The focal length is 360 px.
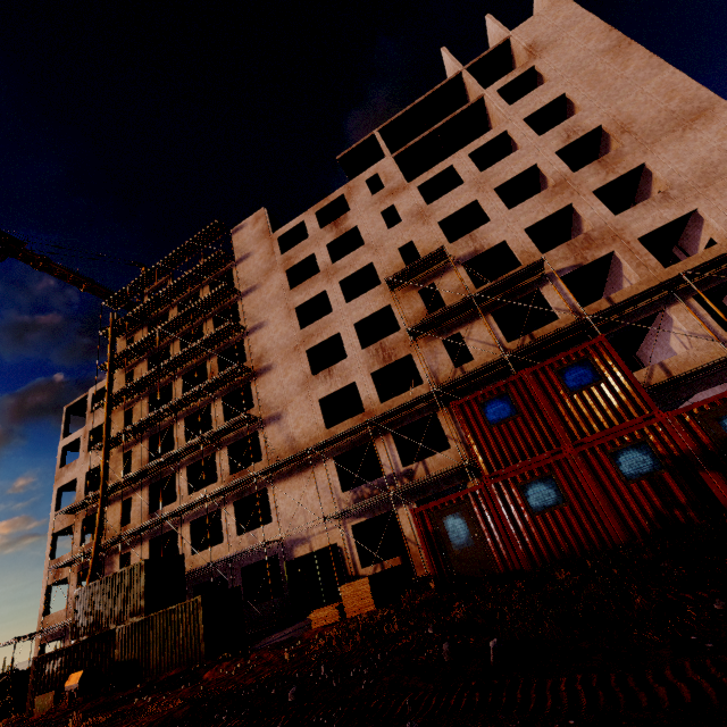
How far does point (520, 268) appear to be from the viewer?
69.0 feet

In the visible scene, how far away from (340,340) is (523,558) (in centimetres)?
1964

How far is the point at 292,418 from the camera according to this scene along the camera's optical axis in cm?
2452

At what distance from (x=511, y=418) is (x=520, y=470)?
1.54m

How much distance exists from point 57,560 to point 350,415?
27.2m

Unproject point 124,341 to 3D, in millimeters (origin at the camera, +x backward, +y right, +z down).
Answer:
(-36750, -24175, -2239)

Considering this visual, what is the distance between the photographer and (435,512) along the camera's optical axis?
437 inches

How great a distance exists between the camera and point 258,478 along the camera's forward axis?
23.6 m

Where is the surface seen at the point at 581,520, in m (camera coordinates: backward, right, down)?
(-9.52, 5.69, 4.12)

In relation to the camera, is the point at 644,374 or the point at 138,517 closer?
the point at 644,374

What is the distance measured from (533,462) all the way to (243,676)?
31.9 ft

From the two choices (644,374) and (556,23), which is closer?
(644,374)

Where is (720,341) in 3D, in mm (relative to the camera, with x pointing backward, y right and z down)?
(-15711, 15441, -957)

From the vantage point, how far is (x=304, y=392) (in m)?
24.8

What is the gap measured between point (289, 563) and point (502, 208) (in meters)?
24.7

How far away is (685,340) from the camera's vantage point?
1781 cm

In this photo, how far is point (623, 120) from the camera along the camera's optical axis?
21.3 m

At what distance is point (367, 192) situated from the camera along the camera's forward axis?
28.7 meters

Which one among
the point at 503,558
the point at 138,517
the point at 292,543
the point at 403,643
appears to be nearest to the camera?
the point at 403,643

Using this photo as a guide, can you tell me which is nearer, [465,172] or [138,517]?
[465,172]

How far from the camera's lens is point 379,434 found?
2139cm

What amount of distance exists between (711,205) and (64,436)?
2073 inches

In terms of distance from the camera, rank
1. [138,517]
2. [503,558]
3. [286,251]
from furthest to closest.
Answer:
[286,251] > [138,517] > [503,558]
